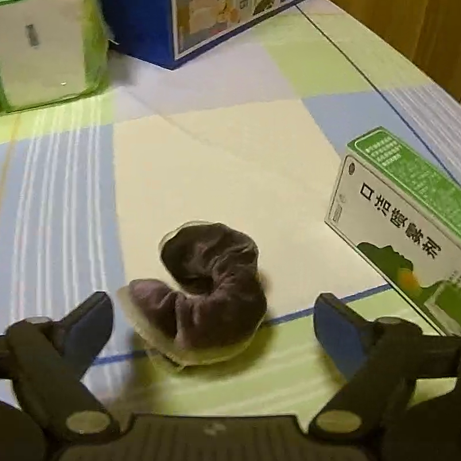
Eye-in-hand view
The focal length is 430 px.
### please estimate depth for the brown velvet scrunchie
15.4 centimetres.

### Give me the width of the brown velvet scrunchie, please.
5.9 centimetres.

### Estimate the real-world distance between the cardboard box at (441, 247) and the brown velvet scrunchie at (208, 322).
10.7 centimetres.

